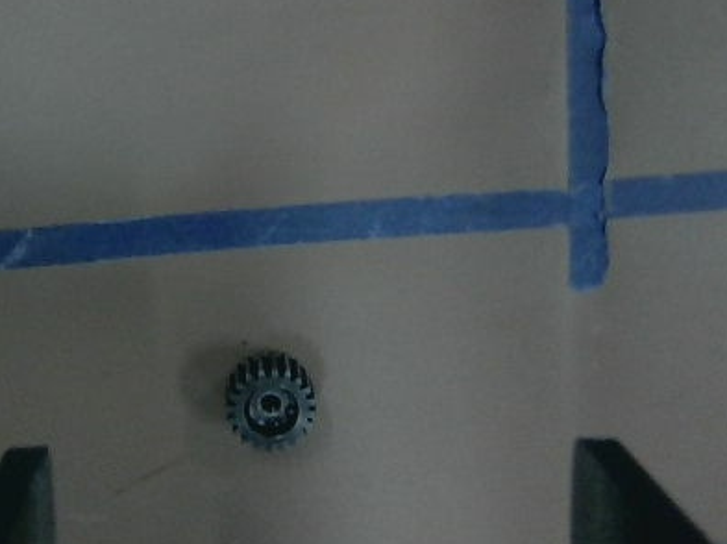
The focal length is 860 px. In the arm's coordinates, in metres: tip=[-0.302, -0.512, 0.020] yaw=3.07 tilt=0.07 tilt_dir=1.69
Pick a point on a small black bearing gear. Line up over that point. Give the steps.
Small black bearing gear: pixel (269, 387)
Where the gripper would land: (293, 384)
Gap right in the picture ~ -0.006 m
Gap up in the picture ~ 0.000 m
Picture right, in the arm's axes = (cos(yaw), sin(yaw)) = (cos(3.07), sin(3.07)) = (-0.997, 0.072)
Picture up, in the arm's axes = (-sin(yaw), cos(yaw)) = (-0.072, -0.997)
Move = gap right * picture right + gap up * picture up = -0.006 * (-0.997, 0.072) + 0.000 * (-0.072, -0.997) = (0.006, 0.000) m
New position = tip + move = (-0.302, -0.512) + (0.006, 0.000) = (-0.296, -0.512) m
Distance to move = sqrt(0.006**2 + 0.000**2) = 0.006 m
Already lined up (within 0.02 m)? 0.006 < 0.02, so yes
